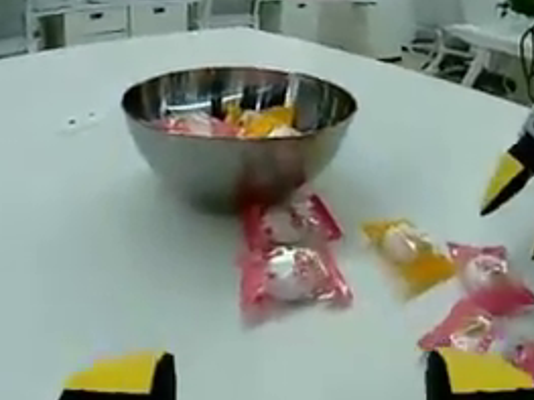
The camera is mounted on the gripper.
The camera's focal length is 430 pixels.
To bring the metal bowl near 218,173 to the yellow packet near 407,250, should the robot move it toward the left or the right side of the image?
Right
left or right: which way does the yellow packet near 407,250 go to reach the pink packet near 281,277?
Left
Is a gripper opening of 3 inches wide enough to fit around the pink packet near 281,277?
Yes
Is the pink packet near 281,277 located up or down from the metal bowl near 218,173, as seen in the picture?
Down
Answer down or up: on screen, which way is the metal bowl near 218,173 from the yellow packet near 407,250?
Up
